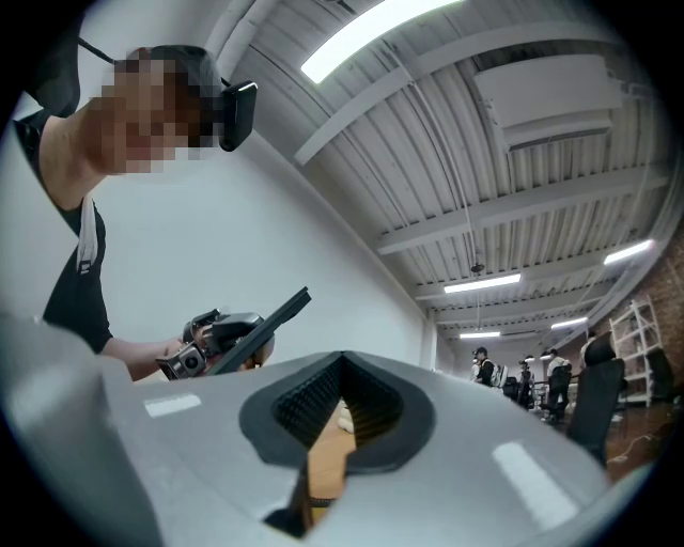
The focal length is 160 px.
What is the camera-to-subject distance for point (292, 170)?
61.76 inches

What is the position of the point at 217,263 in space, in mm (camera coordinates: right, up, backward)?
(-947, 63, -1042)

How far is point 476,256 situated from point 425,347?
8.611 ft

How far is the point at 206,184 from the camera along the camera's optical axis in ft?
3.277

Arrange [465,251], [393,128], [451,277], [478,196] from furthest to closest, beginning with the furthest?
[451,277], [465,251], [478,196], [393,128]

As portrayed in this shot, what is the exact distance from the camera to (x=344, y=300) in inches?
77.00

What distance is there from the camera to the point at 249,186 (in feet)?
4.170

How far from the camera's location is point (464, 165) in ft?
4.338

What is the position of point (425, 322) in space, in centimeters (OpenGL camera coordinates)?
(224.4, -137.3, -402.6)

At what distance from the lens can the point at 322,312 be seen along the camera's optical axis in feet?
5.509

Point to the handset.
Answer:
(276, 315)

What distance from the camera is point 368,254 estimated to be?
246.0 centimetres

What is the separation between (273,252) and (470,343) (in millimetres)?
6128

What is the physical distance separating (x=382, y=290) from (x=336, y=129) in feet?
7.381

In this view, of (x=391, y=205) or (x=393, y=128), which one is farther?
(x=391, y=205)

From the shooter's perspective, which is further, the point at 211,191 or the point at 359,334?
the point at 359,334

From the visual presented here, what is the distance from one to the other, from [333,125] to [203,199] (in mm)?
1288

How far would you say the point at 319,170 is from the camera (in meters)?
1.795
